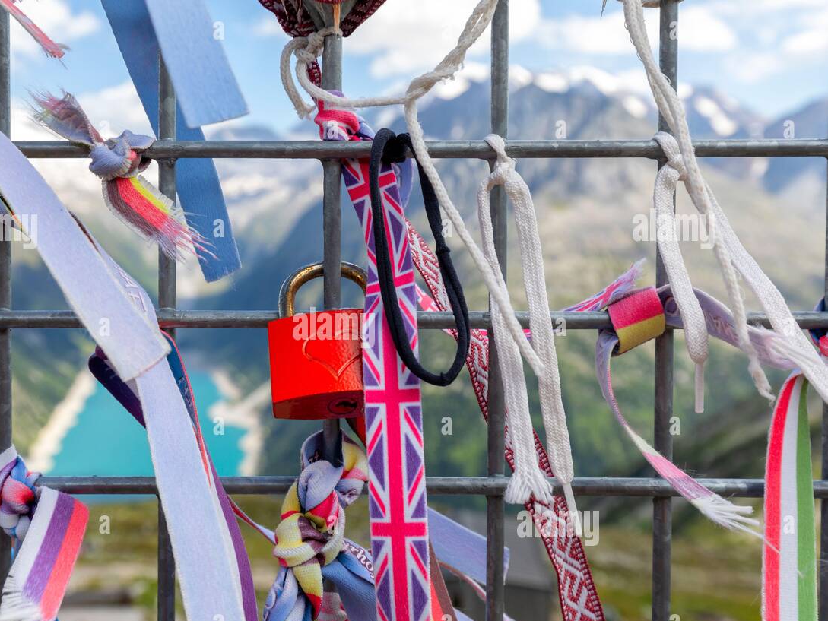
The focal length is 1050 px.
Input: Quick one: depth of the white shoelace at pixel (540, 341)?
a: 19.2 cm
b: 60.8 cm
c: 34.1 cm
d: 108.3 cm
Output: c
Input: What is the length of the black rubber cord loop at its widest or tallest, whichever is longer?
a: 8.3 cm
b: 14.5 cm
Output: a
